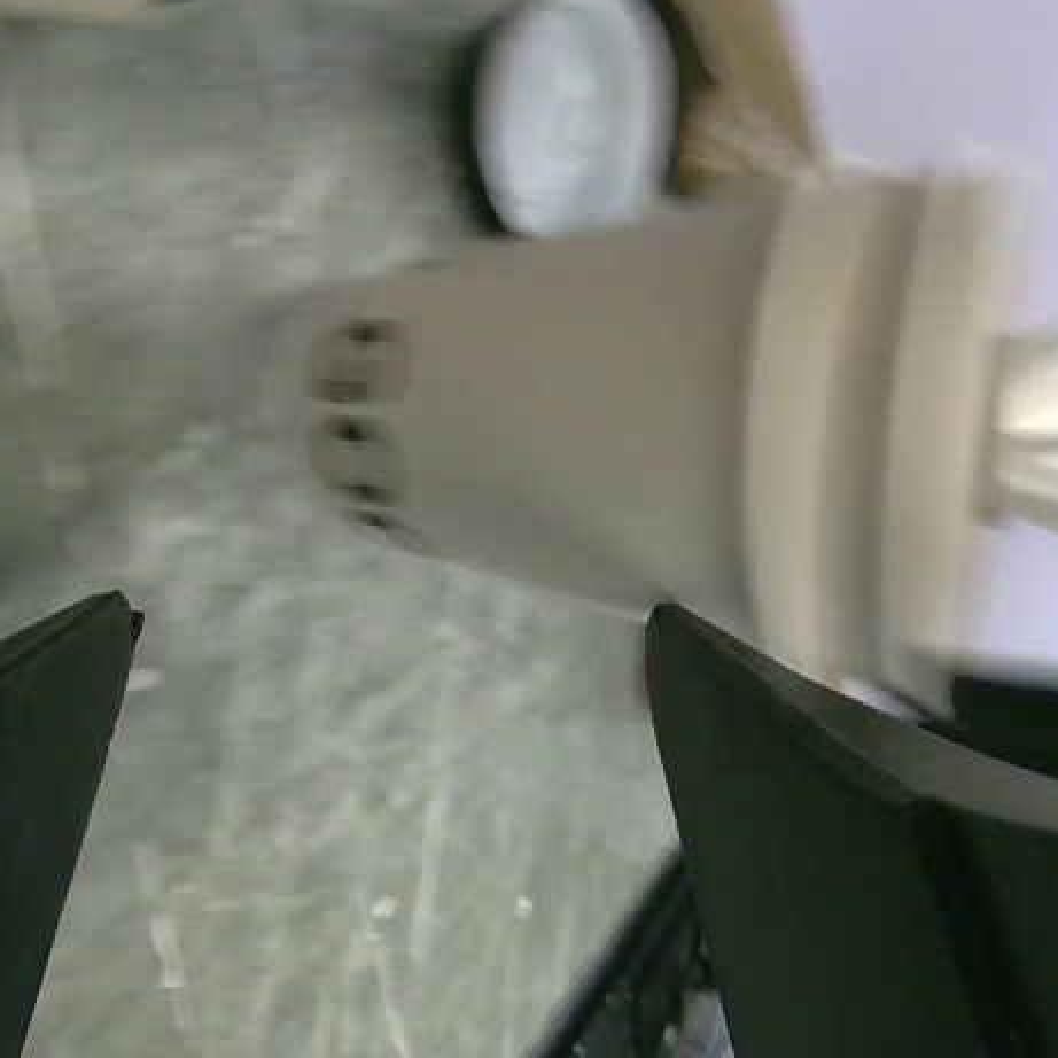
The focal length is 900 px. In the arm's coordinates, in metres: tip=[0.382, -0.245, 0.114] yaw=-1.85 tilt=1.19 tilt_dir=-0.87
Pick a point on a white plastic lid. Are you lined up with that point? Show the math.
White plastic lid: pixel (577, 81)
Where the gripper would land, going straight down: (53, 587)
Error right in the image ≈ 0.189 m
Error up in the image ≈ 0.181 m
Image right, in the arm's axes = (cos(yaw), sin(yaw)) = (cos(-1.85), sin(-1.85)) = (-0.276, -0.961)
Image up, in the arm's axes = (-sin(yaw), cos(yaw)) = (0.961, -0.276)
Move = error right × image right + error up × image up = 0.189 × (-0.276, -0.961) + 0.181 × (0.961, -0.276) = (0.122, -0.232) m
New position = tip + move = (0.382, -0.245) + (0.122, -0.232) = (0.504, -0.477) m
Length of the move = √(0.122² + (-0.232)²) = 0.262 m
Lined up (within 0.02 m)? 0.262 ≥ 0.02, so no
